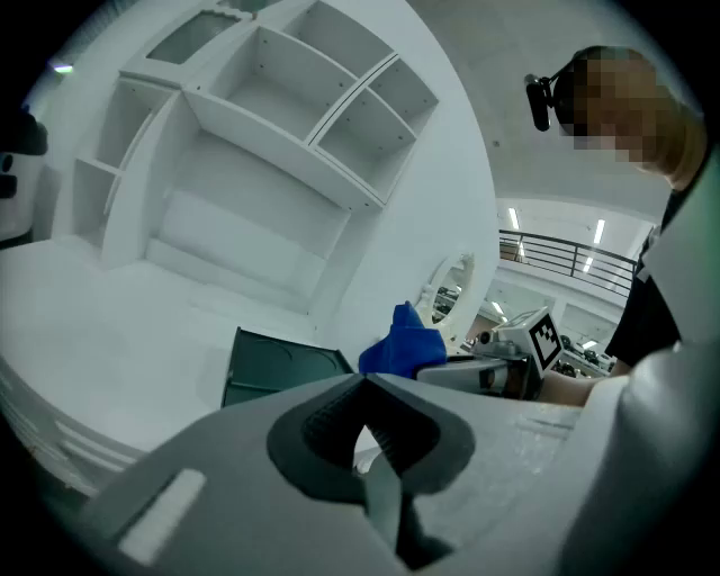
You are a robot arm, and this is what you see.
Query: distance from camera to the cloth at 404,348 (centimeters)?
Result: Close to 17.4 cm.
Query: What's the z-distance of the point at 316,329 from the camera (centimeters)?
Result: 58.6 cm, roughly.
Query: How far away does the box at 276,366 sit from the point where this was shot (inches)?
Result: About 10.3 in from the camera.
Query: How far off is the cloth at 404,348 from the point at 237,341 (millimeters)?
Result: 274 mm
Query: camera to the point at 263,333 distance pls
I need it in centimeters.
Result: Close to 43.9 cm.
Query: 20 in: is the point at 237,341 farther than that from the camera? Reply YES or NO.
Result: NO.
